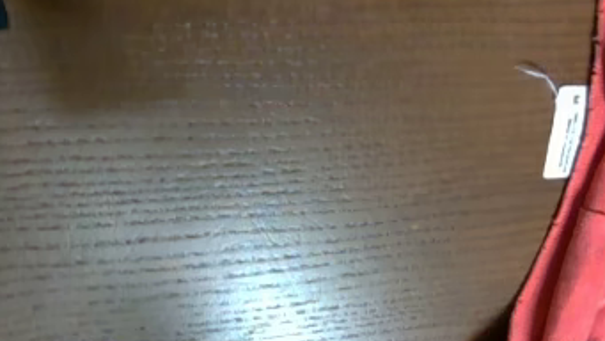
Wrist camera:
**Question:** Check if the spot at column 517, row 261 is closer to camera than the spot at column 384, row 52.
**Answer:** no

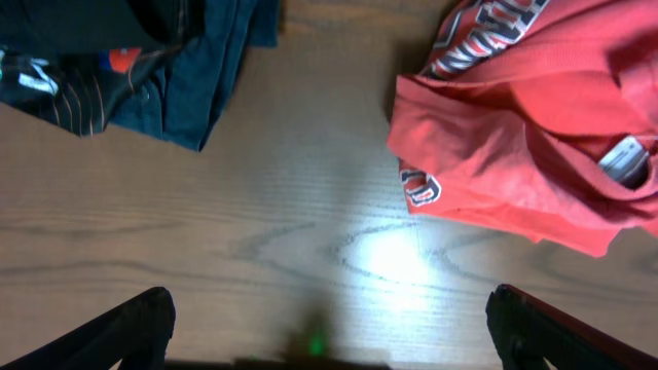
**Question:** Check if the spot at column 116, row 206 is closer to camera than the spot at column 422, row 74.
**Answer:** no

